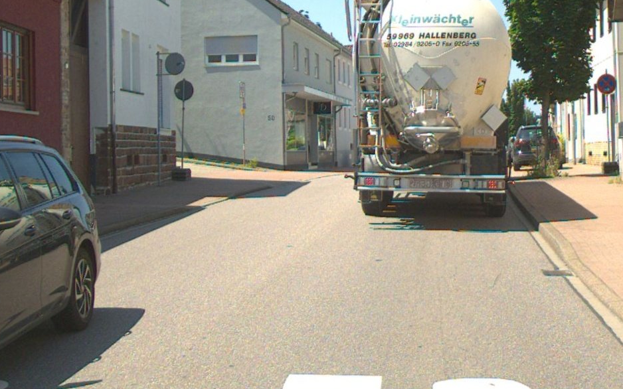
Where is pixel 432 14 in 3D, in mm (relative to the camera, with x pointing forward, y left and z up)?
(15832, -1808, 2554)

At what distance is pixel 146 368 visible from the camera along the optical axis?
7108 mm

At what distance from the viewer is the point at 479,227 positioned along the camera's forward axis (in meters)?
16.5

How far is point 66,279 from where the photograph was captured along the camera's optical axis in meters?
7.93

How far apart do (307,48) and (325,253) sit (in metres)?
42.1

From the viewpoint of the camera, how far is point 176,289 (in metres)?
10.7

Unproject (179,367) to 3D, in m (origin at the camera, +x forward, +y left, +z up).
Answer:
(7.15, 0.85, -1.07)

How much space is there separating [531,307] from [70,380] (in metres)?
4.19

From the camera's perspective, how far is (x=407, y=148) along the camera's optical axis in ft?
54.4

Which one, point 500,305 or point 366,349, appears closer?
point 366,349

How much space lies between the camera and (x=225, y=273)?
38.2ft

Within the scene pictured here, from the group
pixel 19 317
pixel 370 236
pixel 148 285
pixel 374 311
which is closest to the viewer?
pixel 19 317

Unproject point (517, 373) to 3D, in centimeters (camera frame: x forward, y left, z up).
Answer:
(680, -130, -108)

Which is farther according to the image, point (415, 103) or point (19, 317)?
point (415, 103)

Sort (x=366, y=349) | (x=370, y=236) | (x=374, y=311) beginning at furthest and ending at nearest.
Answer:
(x=370, y=236), (x=374, y=311), (x=366, y=349)

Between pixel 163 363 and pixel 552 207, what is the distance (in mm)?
12675

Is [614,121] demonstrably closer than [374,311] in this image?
No

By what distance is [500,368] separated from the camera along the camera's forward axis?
6957 mm

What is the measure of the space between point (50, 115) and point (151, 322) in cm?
1376

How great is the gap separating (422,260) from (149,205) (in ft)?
36.1

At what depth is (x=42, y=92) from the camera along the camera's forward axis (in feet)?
69.9

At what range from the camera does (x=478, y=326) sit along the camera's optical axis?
8400 mm

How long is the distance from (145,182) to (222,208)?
25.1 ft
